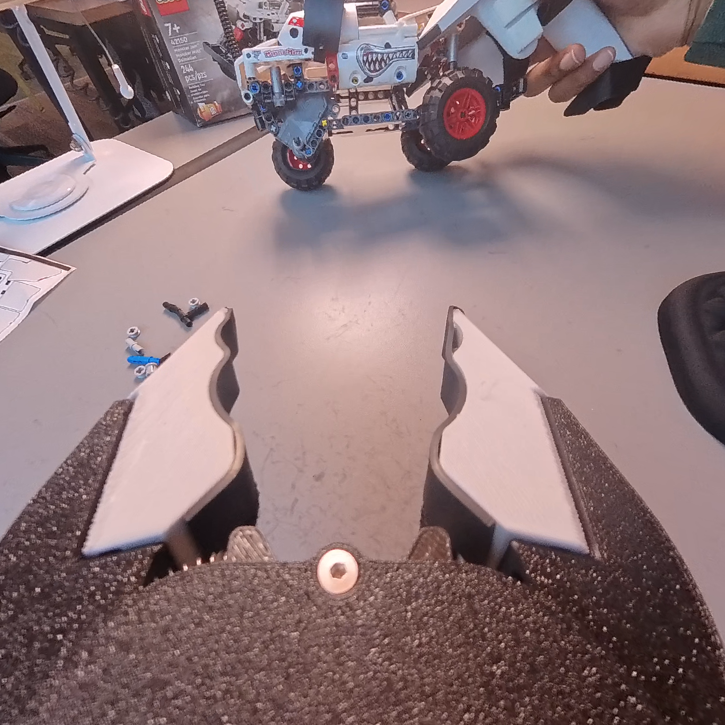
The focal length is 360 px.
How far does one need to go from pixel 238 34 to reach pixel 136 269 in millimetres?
305

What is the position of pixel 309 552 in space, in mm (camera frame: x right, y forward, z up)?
(-25, 166, -87)

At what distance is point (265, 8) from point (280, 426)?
1.499 ft

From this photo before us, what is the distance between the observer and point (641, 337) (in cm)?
22.0

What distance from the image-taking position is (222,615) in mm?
48

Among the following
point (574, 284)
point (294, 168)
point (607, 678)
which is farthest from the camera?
point (294, 168)

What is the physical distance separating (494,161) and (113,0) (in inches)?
64.18

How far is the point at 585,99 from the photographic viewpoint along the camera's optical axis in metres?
0.28

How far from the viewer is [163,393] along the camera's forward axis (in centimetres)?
8.8

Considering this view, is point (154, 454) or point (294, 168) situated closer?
point (154, 454)

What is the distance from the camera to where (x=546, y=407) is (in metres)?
0.09

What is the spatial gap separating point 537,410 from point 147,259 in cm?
31.7

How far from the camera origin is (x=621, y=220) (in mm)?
280

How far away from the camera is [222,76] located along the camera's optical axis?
39.3 centimetres

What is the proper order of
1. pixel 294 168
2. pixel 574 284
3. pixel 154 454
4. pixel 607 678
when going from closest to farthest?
1. pixel 607 678
2. pixel 154 454
3. pixel 574 284
4. pixel 294 168

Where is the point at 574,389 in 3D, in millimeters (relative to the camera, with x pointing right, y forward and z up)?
(116, 204, -14)

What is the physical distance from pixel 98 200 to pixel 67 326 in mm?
169

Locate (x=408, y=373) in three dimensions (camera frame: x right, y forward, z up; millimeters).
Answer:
(26, 215, -6)

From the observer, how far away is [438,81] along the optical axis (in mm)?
246

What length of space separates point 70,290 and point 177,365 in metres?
0.26

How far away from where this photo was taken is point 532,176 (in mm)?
320

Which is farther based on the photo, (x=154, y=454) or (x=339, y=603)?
(x=154, y=454)
